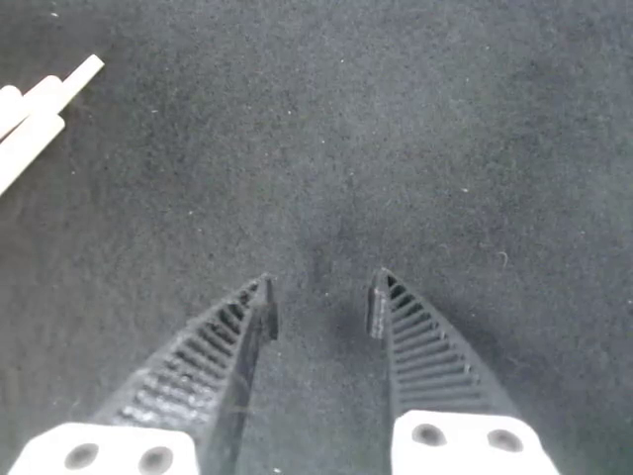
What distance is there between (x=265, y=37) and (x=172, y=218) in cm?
7.0

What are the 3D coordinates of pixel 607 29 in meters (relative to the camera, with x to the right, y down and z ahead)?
(0.098, -0.066, 0.147)

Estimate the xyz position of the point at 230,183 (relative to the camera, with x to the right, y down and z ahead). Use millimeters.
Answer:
(-27, -16, 151)

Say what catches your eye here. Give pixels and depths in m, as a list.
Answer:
- loose chopsticks (35, 104): 0.158 m

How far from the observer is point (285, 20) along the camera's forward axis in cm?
15.6

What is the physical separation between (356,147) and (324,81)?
26 mm

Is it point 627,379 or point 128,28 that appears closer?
point 627,379

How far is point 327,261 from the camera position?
0.145 meters

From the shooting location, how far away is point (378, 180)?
14.7cm

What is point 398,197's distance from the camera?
146mm

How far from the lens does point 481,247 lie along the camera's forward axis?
0.143 m

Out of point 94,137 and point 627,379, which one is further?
point 94,137

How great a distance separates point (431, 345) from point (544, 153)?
0.276 ft

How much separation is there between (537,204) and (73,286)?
15.3cm

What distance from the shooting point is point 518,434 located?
2.93 inches

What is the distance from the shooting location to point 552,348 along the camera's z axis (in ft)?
0.450

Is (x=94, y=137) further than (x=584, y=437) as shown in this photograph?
Yes

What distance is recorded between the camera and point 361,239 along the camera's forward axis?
0.145m
